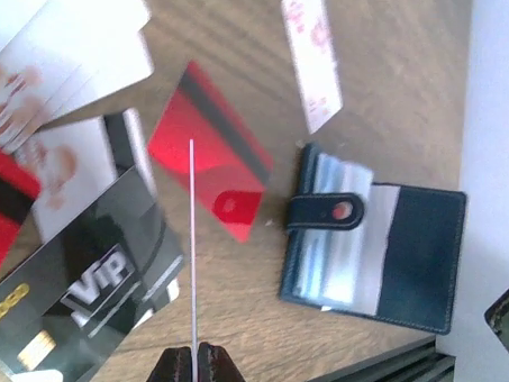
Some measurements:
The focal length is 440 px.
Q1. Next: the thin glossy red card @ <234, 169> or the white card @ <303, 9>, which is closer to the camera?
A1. the thin glossy red card

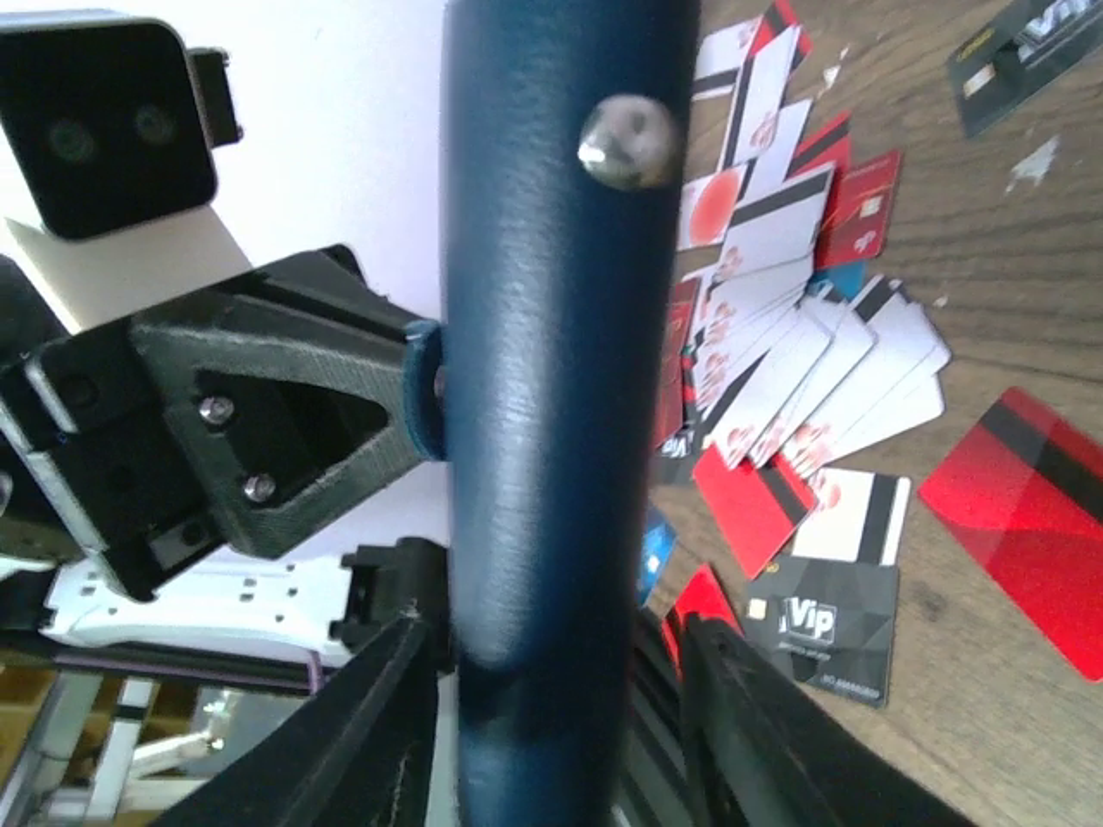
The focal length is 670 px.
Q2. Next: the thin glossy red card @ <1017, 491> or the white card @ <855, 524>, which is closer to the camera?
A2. the thin glossy red card

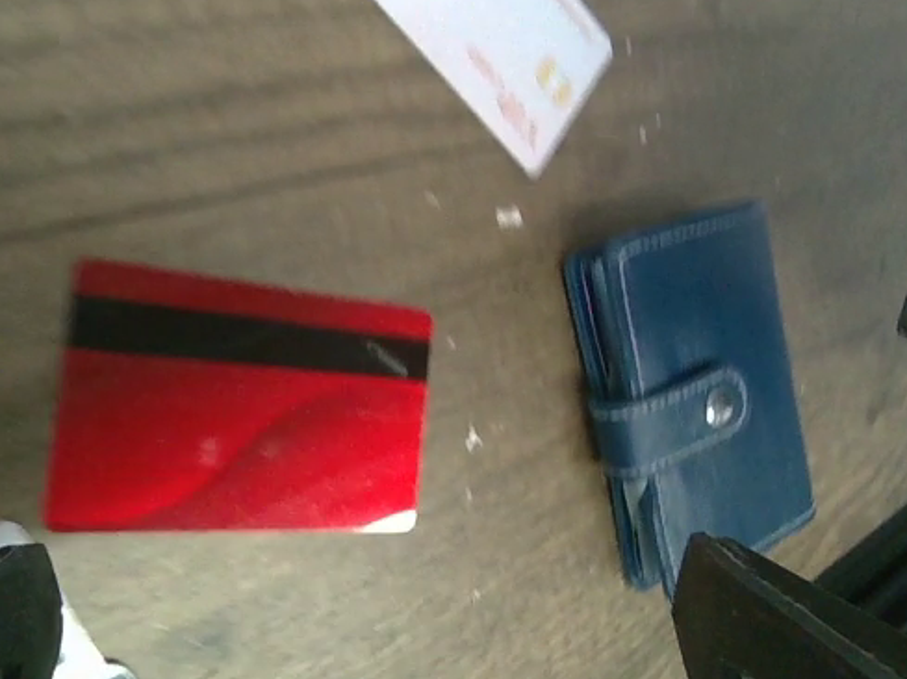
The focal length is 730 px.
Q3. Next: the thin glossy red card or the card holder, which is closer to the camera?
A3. the thin glossy red card

